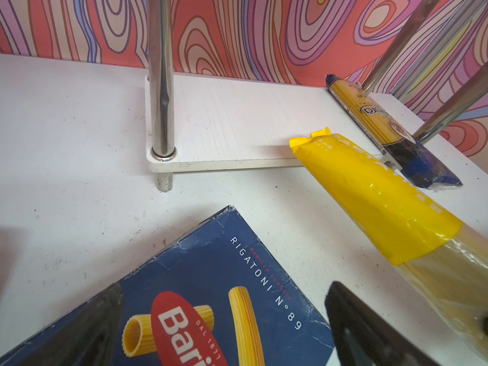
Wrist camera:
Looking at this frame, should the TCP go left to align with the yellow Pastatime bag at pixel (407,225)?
no
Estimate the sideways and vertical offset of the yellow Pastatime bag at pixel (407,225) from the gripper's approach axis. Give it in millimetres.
The sideways and vertical offset from the gripper's axis to the yellow Pastatime bag at pixel (407,225) is 170 millimetres to the right and 32 millimetres down.
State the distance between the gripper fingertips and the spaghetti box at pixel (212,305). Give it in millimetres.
About 80 millimetres from the spaghetti box at pixel (212,305).
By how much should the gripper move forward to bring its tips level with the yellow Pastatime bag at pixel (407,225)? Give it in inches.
Something like 3.4 inches.
